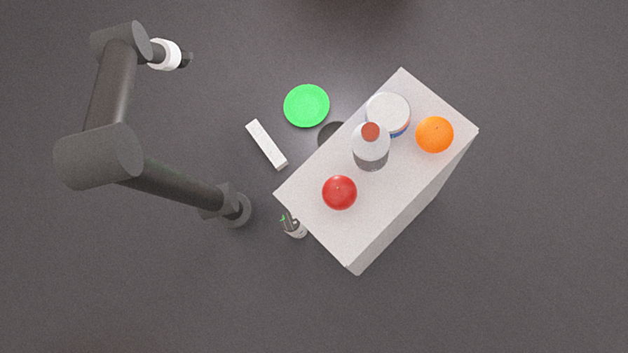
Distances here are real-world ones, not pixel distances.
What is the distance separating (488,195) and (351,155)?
696 mm

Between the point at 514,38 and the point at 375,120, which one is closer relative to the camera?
the point at 375,120

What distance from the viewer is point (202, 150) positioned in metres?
1.481

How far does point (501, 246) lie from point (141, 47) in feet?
3.657

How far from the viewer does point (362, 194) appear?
2.573 feet

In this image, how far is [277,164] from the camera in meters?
1.392

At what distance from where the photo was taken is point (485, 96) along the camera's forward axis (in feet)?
4.577

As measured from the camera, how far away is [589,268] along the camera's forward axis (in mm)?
1223

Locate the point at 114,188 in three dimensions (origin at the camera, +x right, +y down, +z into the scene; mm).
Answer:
(-699, 41, 1491)

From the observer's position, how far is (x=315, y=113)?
1457 mm

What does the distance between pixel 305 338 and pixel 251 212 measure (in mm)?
422

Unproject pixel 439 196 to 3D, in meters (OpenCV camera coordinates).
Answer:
(0.392, 0.063, 1.332)

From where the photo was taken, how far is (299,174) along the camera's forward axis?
810mm

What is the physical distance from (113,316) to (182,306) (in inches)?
9.27

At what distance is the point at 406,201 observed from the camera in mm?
770

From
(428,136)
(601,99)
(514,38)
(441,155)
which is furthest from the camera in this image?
(514,38)

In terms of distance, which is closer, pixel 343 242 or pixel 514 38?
pixel 343 242
